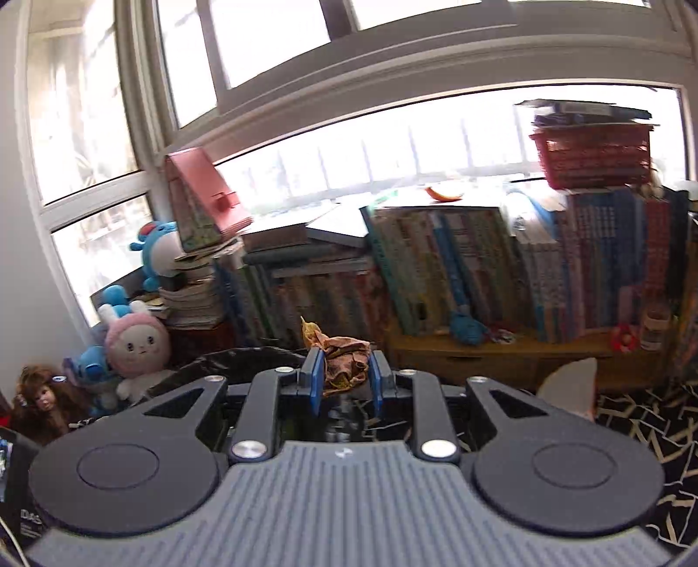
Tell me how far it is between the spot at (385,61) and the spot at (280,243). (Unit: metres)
0.387
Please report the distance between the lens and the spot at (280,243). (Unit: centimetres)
59.1
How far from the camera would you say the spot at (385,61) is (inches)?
18.9
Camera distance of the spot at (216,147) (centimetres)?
73.3
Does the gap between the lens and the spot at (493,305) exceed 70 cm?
no
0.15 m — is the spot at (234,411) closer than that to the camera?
yes
